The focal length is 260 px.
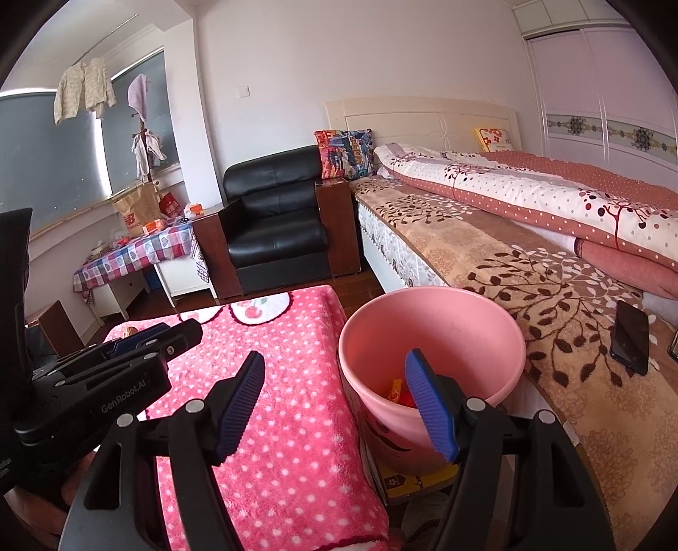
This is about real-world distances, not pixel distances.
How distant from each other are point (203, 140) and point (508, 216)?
1993 millimetres

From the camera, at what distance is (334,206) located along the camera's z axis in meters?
1.318

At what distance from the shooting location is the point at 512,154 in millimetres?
1412

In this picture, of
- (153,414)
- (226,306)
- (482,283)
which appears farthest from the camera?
(226,306)

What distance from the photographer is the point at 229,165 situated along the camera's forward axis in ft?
5.738

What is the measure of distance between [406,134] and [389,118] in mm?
174

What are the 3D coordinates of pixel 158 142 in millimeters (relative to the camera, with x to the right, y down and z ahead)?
(-1369, -1112, 1418)

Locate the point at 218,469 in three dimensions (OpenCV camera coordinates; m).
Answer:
(-0.120, 0.183, 0.196)

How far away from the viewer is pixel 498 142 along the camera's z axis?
1589 mm

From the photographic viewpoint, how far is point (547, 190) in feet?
1.316

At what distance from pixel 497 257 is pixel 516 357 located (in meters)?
0.274

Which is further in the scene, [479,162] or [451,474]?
[479,162]

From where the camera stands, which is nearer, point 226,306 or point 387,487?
point 387,487

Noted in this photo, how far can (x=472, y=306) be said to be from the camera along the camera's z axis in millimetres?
337

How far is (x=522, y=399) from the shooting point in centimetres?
27.4

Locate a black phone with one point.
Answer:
(630, 337)

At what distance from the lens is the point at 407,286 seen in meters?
0.800

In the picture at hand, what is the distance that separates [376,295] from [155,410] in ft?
3.726
